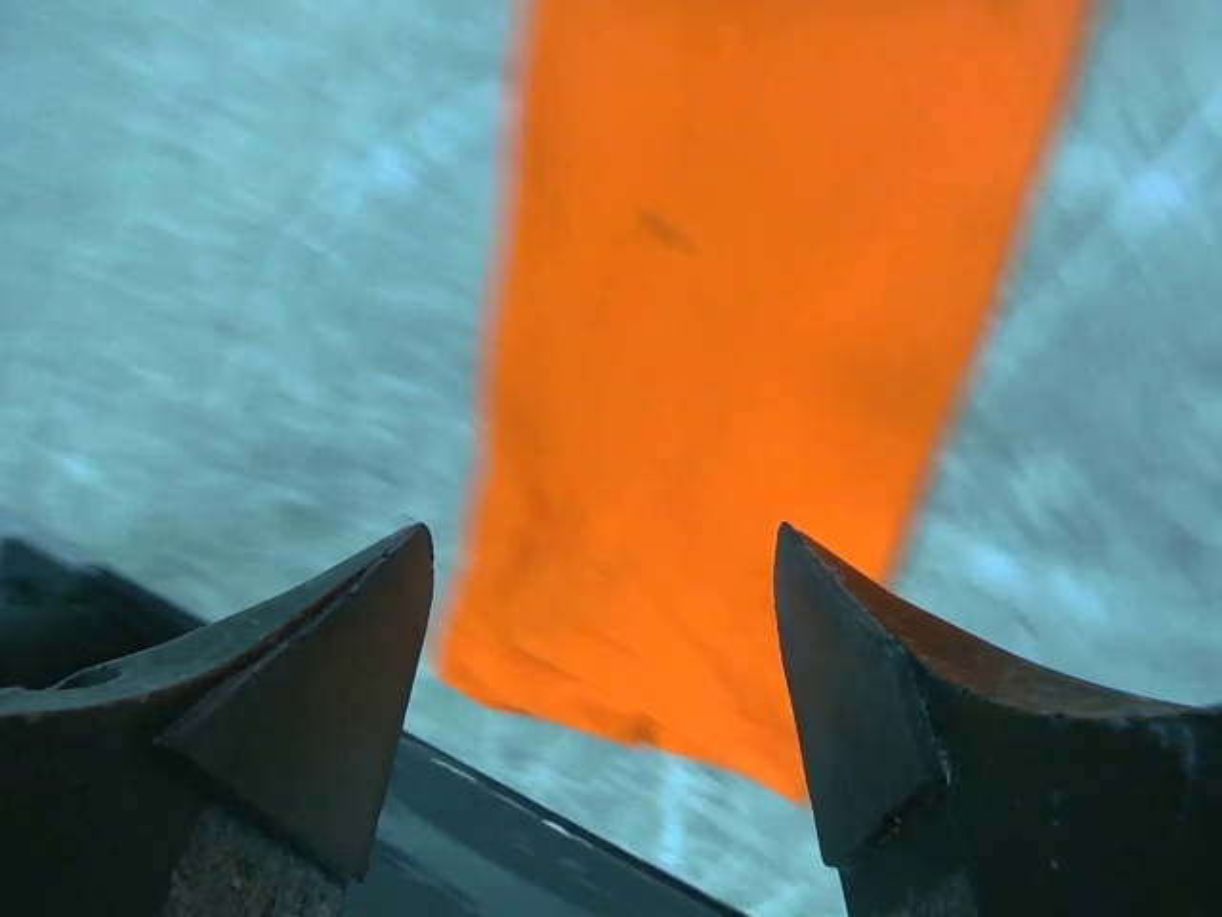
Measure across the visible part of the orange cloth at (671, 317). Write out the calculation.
Real size ≈ 18.7 cm
Endpoints: (507, 268), (953, 403)
Size in pixels = √((953 - 507)² + (403 - 268)²) = 466 px
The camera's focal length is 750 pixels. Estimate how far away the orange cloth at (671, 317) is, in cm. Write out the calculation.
Distance = focal length · real size / size in pixels = 750 · 18.7 / 466 = 30.1 cm
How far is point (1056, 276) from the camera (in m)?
0.25
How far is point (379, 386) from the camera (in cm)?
35.7
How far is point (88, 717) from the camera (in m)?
0.06
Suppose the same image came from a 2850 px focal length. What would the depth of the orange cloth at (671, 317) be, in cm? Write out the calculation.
Distance = focal length · real size / size in pixels = 2850 · 18.7 / 466 = 114.4 cm
